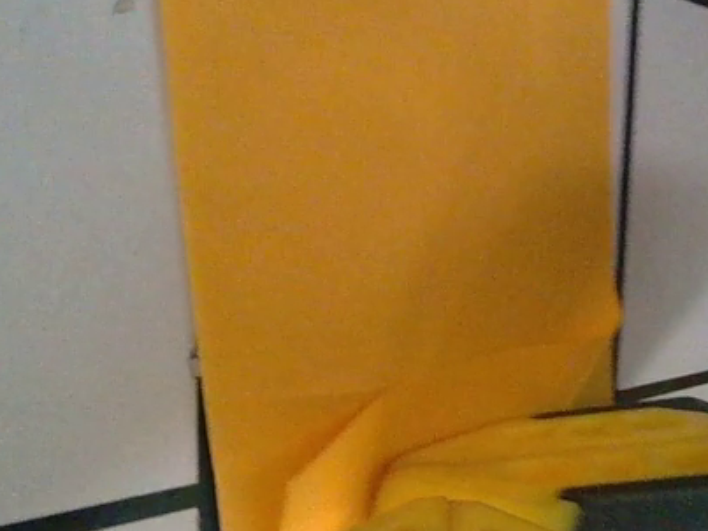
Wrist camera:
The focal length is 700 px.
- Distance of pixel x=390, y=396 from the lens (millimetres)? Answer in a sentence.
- Measured from the camera, pixel x=390, y=396 is 127mm away.
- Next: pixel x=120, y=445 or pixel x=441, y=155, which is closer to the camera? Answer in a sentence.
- Of pixel x=120, y=445 and pixel x=441, y=155, the one in front from the camera's view is pixel x=120, y=445.
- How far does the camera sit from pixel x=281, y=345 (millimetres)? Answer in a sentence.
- The scene depth at pixel x=281, y=345 is 116mm.
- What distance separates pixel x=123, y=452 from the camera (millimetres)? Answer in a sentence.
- The range from the camera to pixel x=123, y=452 is 105mm.
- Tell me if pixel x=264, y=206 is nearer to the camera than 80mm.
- Nope.
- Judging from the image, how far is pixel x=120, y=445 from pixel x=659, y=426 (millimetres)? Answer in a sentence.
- A string stretched from pixel x=120, y=445 to pixel x=659, y=426 would measure 93mm.
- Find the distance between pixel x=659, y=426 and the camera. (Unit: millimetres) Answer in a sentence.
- Along the camera's viewing axis, pixel x=659, y=426 is 124mm out.
